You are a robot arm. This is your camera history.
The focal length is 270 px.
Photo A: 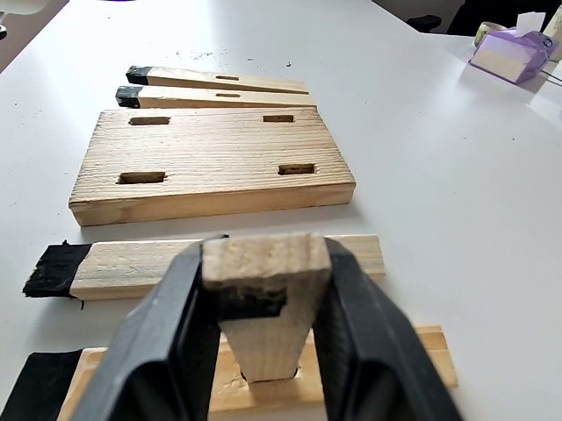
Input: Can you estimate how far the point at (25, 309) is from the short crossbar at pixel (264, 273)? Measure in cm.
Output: 16.9 cm.
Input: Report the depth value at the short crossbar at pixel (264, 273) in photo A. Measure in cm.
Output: 6.3 cm.
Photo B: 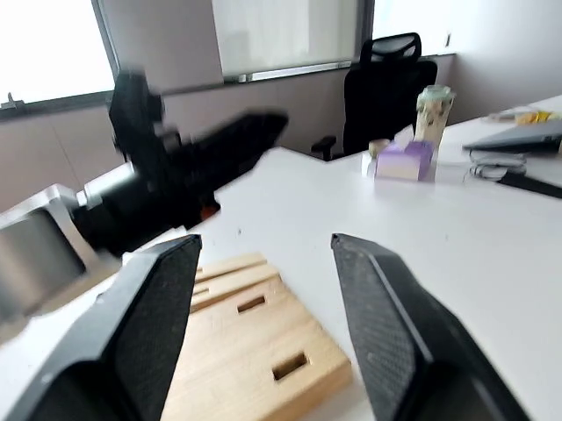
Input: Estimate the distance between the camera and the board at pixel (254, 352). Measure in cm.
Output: 25.4 cm.
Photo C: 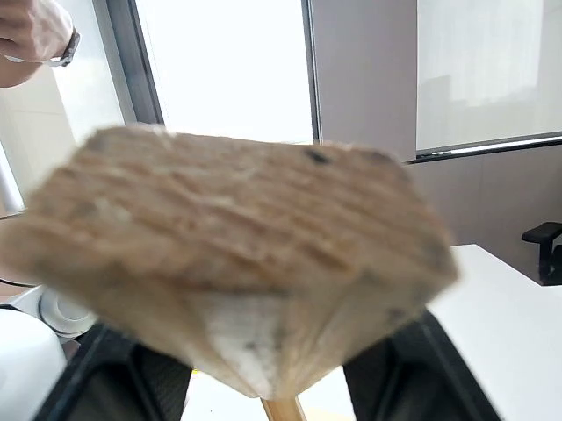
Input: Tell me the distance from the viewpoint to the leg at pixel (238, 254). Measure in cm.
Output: 4.4 cm.
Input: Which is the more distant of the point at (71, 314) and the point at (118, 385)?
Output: The point at (71, 314).
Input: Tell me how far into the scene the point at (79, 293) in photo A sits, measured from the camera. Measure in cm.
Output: 14.9 cm.
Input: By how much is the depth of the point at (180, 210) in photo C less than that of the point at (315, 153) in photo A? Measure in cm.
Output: 18.2 cm.
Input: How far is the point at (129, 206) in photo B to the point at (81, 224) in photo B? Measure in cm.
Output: 3.1 cm.
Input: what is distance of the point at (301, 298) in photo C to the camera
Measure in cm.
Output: 4.6 cm.
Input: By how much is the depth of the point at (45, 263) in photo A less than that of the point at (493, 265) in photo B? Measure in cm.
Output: 19.3 cm.
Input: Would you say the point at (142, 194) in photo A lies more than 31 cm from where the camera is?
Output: No.
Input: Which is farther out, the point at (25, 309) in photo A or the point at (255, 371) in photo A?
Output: The point at (25, 309) in photo A.
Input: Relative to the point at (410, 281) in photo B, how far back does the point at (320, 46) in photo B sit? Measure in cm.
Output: 156.1 cm.
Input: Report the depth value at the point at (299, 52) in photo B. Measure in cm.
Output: 157.8 cm.
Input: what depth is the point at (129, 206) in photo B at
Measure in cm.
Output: 18.4 cm.
